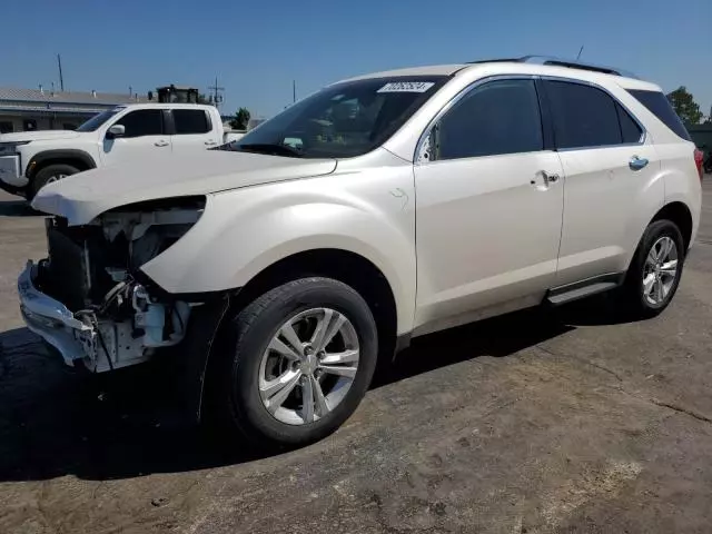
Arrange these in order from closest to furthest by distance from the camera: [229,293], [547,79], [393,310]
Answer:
[229,293]
[393,310]
[547,79]

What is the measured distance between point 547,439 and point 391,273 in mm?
1133

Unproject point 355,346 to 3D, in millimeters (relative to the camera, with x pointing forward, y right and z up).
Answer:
(3072, -3, -388)

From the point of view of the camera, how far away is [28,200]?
1204 centimetres

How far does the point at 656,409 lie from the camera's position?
347 cm

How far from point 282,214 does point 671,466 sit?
83.4 inches

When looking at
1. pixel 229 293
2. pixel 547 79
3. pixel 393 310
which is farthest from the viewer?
pixel 547 79

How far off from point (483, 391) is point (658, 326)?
2037 mm

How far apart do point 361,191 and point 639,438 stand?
72.9 inches

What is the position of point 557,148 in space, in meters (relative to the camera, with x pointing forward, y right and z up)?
(3.98, 1.28, 0.75)

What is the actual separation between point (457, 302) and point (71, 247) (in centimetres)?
200

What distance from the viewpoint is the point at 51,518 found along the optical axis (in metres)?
2.46

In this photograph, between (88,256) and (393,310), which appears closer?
(88,256)

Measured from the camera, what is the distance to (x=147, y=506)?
255 cm

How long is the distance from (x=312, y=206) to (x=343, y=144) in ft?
2.35

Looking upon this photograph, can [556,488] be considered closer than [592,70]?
Yes

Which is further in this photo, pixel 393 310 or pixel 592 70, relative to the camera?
pixel 592 70

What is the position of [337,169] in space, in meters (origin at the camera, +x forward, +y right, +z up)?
(3.02, -0.09, 0.47)

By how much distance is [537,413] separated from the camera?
3.40 m

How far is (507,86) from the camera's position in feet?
12.5

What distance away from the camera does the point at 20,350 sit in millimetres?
4188

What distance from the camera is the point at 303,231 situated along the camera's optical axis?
110 inches

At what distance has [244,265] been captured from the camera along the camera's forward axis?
2627 mm
